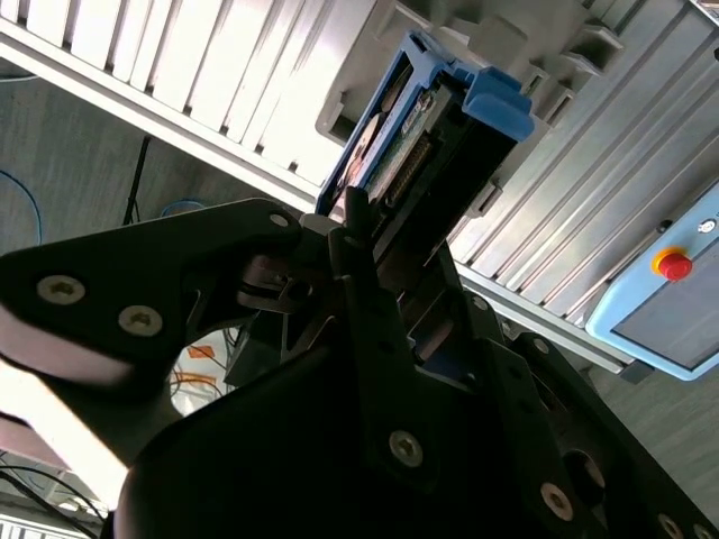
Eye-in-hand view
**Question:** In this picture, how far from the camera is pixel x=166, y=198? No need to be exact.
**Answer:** 140 cm

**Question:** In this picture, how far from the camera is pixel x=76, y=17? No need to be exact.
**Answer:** 41 cm

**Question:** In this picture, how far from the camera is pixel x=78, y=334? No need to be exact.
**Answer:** 6 cm

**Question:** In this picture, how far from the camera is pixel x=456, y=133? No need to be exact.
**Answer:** 12 cm

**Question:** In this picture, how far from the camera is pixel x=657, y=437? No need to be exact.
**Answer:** 206 cm

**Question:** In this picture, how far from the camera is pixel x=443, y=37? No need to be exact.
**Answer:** 40 cm

